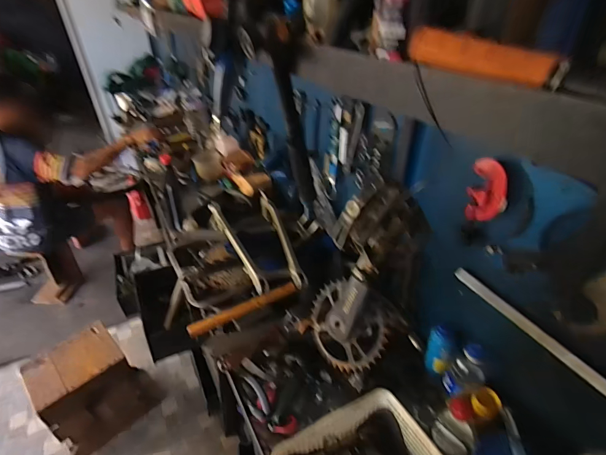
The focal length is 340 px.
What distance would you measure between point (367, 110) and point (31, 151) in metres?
1.616

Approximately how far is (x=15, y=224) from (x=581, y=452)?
214.8cm

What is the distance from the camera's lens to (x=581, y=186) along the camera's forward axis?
42.0 cm

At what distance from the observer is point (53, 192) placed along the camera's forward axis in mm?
1681

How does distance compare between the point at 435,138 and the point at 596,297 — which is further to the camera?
the point at 435,138

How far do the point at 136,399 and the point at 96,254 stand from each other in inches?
52.30

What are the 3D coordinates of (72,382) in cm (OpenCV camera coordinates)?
(-83.2, 55.6, 121.8)

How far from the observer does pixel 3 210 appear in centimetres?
160.1

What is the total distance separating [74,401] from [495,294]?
145.6 centimetres

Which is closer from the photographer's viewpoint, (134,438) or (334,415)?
(334,415)

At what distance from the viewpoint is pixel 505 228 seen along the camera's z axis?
541mm

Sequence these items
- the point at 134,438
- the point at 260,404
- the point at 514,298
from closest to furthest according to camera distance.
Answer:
the point at 514,298, the point at 260,404, the point at 134,438

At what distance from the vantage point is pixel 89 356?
4.225ft

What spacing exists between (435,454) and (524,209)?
0.411 metres

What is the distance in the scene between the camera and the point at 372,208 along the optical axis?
0.391 meters

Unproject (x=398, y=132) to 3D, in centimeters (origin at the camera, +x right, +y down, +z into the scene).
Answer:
(18.7, -18.8, 68.7)

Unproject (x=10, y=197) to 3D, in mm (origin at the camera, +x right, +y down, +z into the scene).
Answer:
(-1372, -141, 1570)

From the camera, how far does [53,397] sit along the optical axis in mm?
1183

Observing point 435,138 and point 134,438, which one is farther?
point 134,438

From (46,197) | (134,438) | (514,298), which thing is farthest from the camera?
(46,197)

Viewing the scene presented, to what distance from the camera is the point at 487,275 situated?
1.941 feet

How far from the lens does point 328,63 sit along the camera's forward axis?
0.467 m

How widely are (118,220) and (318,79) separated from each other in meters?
1.992
